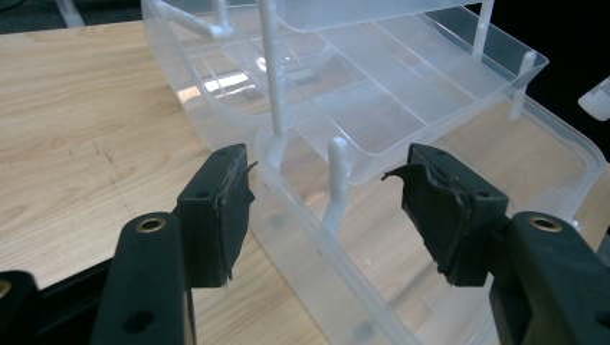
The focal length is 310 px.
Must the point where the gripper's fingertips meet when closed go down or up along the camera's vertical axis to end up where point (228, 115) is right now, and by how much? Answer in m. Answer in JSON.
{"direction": "up", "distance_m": 0.050}

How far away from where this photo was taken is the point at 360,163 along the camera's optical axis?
0.557 feet

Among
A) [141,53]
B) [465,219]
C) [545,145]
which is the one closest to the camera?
[465,219]

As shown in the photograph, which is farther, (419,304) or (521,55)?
(521,55)

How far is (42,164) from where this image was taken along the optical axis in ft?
0.90

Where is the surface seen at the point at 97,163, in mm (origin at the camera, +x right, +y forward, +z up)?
(-192, 286, 9)

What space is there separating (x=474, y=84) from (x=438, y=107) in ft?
0.24

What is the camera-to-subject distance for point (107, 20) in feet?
4.75

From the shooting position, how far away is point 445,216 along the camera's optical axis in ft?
0.29

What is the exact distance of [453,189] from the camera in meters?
0.09

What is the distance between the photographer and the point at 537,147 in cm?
48.7

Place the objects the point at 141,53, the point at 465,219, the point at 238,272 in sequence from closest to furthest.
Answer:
1. the point at 465,219
2. the point at 238,272
3. the point at 141,53

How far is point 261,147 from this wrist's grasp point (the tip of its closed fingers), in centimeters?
10.6

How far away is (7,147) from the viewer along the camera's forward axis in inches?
10.84

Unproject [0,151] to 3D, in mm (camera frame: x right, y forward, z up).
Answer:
(-266, 271, 18)

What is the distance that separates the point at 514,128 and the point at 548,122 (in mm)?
180

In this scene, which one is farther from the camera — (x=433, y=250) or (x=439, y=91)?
(x=439, y=91)

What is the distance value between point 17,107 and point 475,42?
0.48 metres

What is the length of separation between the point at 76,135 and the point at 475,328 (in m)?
0.41

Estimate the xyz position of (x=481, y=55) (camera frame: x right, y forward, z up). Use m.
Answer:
(0.195, 0.343, 0.130)

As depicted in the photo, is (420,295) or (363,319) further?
(420,295)

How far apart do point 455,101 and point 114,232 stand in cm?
31.2

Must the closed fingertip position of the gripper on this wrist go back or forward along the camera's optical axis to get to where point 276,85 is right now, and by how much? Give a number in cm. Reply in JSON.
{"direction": "forward", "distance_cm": 7.4}

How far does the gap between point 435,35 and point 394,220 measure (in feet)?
0.71

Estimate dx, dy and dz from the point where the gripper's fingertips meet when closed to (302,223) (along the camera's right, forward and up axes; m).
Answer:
(-0.011, 0.077, -0.024)

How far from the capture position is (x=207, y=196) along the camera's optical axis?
78mm

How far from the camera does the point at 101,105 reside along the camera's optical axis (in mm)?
327
